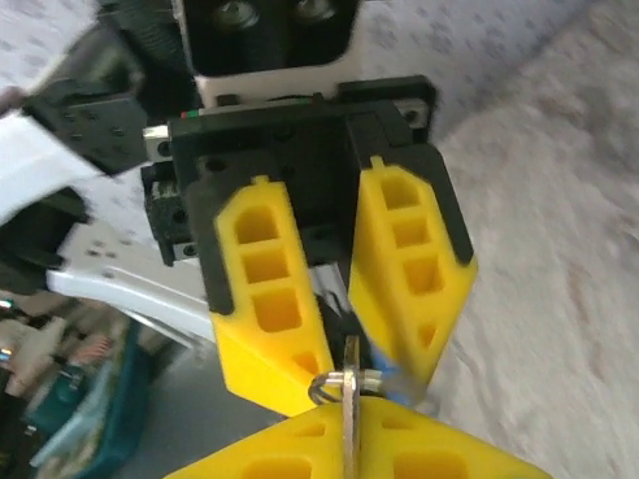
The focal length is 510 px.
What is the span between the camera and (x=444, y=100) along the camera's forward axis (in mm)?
765

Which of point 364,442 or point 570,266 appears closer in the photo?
point 364,442

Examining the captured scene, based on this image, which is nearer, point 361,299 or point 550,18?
point 361,299

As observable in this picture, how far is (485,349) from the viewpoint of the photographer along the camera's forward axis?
49.0 cm

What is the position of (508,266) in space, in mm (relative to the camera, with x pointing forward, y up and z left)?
(526, -29, -200)

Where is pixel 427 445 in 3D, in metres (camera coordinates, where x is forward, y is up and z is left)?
(0.071, -0.029, -0.015)

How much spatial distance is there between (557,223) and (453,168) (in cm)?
19.7

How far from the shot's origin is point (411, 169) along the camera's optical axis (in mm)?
144

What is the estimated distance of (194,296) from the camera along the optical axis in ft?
1.54

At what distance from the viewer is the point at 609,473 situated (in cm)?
36.0

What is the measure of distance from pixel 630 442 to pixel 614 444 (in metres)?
0.01

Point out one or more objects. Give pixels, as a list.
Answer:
- keyring (334, 384)

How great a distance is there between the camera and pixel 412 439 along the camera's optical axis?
7.3cm

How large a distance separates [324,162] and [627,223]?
0.41 meters

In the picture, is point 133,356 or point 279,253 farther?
point 133,356

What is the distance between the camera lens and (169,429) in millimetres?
786

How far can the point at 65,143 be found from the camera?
0.878 ft

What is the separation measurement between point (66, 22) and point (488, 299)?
0.58 m
